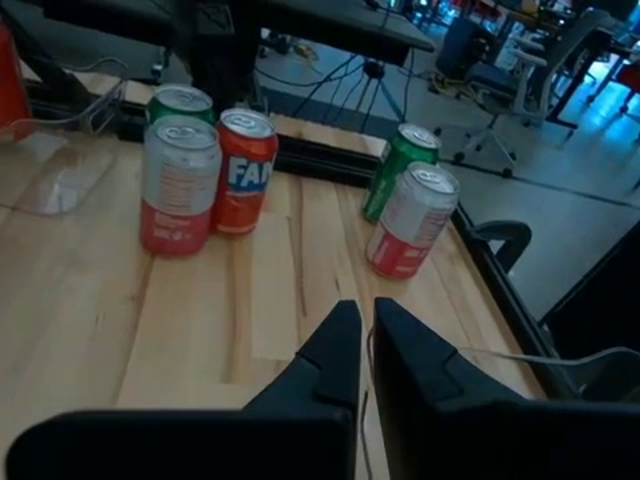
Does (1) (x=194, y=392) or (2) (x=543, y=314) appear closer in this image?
(1) (x=194, y=392)

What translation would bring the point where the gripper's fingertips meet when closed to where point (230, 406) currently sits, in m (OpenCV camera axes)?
(-0.076, 0.105, 0.211)

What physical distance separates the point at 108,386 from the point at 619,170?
495.5 centimetres

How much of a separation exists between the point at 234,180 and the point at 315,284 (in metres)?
0.134

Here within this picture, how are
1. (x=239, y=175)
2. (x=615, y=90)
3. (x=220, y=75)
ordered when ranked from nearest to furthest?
(x=239, y=175) → (x=220, y=75) → (x=615, y=90)

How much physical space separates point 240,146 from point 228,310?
0.148m

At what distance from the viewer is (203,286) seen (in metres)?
0.401

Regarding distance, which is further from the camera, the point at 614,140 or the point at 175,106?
the point at 614,140

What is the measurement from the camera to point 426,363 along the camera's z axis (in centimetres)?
7.0

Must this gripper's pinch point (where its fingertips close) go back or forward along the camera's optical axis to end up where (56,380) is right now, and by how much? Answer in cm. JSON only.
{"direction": "forward", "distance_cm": 18.6}

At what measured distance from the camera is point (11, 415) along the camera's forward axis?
27.0 cm

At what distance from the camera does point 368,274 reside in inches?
19.15

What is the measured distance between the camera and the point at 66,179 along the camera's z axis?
0.455 metres

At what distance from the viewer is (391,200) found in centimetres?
43.9

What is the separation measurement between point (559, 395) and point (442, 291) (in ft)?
0.505

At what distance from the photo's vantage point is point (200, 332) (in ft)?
1.184

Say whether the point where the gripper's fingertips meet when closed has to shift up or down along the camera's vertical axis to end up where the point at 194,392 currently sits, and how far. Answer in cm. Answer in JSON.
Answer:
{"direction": "down", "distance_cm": 9.5}

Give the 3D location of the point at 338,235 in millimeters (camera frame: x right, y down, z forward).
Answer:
(22, -6, 527)

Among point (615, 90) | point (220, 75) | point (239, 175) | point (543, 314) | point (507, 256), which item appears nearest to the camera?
point (239, 175)

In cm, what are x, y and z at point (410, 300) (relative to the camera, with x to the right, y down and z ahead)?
(9.8, 6.6, 47.4)

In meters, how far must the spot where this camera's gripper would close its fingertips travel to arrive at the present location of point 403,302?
0.372

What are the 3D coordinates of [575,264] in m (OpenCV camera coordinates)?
(1.501, 0.146, 2.550)

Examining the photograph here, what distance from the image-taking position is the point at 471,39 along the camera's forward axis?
3.983 metres

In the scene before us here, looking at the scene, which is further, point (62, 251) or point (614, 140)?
point (614, 140)

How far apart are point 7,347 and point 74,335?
0.042m

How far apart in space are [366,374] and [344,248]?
41.9cm

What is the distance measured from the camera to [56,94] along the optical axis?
0.515 m
